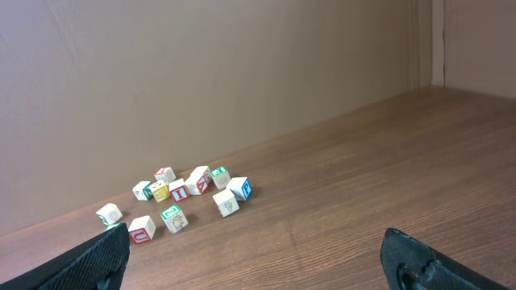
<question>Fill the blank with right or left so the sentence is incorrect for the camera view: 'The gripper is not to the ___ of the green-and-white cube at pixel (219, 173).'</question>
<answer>Right</answer>
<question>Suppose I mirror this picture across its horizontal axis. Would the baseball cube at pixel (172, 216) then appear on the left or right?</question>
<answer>Left</answer>
